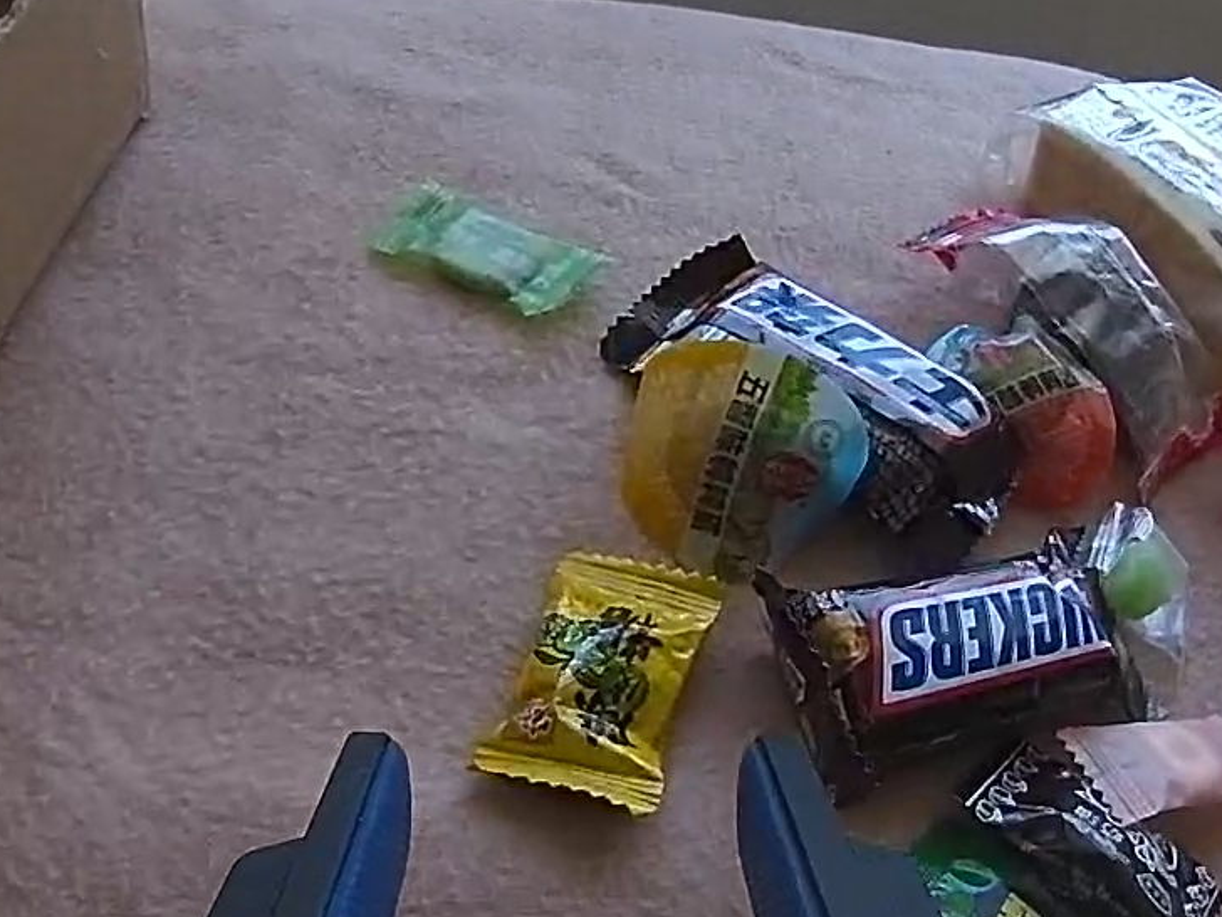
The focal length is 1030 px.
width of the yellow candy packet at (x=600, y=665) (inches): 1
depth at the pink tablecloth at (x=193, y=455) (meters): 0.18
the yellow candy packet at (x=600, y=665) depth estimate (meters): 0.16
